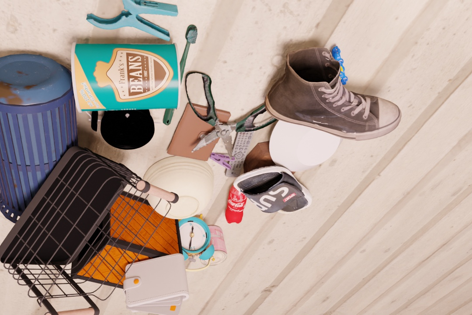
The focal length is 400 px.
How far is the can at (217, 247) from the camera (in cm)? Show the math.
Edge pixels: (219, 226), (210, 265)
True size across the view ≈ 9.7 cm
Apparent size = √((219 - 210)² + (265 - 226)²) = 40 px
Depth = focal length · true size / apparent size = 400 · 9.7 / 40 = 97.0 cm
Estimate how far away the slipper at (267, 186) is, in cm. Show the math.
Edge pixels: (235, 187), (306, 188)
True size across the view ≈ 15.2 cm
Apparent size = √((306 - 235)² + (188 - 187)²) = 71 px
Depth = focal length · true size / apparent size = 400 · 15.2 / 71 = 85.6 cm
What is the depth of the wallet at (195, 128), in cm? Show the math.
Edge pixels: (206, 106), (184, 156)
True size across the view ≈ 10.4 cm
Apparent size = √((206 - 184)² + (156 - 106)²) = 55 px
Depth = focal length · true size / apparent size = 400 · 10.4 / 55 = 75.6 cm
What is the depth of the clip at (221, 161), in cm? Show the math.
Edge pixels: (209, 158), (231, 166)
True size across the view ≈ 4.7 cm
Apparent size = √((231 - 209)² + (166 - 158)²) = 23 px
Depth = focal length · true size / apparent size = 400 · 4.7 / 23 = 81.7 cm
